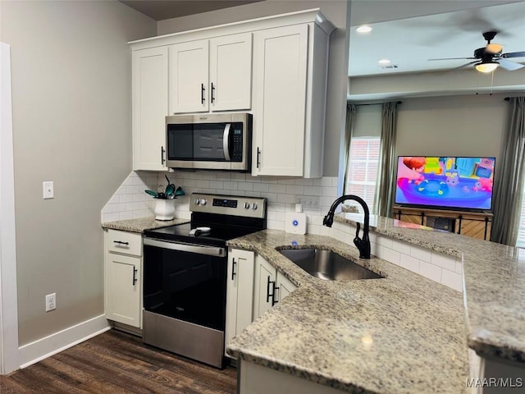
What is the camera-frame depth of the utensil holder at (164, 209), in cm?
305.3
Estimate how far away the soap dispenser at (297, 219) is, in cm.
270.9
